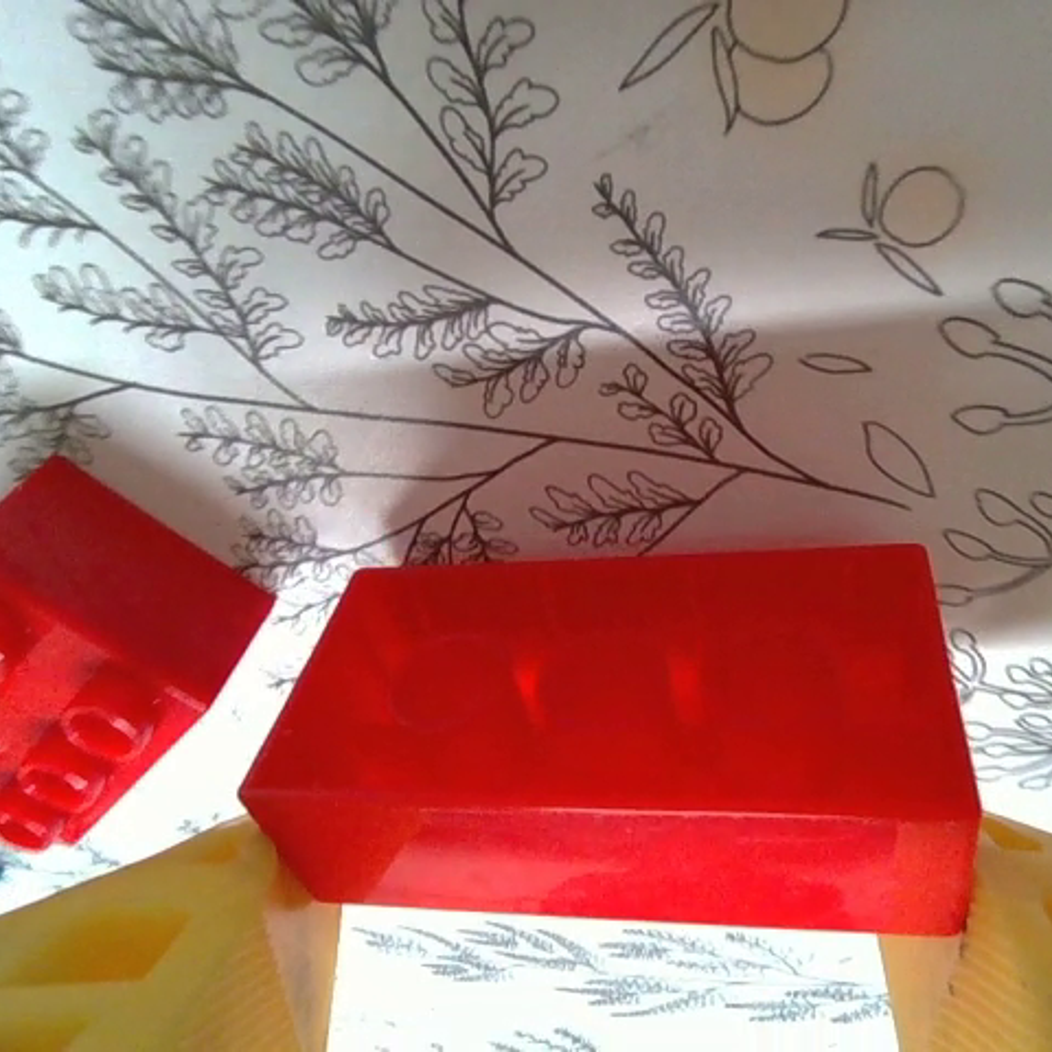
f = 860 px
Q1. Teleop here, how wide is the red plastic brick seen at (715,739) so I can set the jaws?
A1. Roughly 3.7 centimetres.

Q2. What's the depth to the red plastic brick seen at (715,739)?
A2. Estimated at 7.7 centimetres.

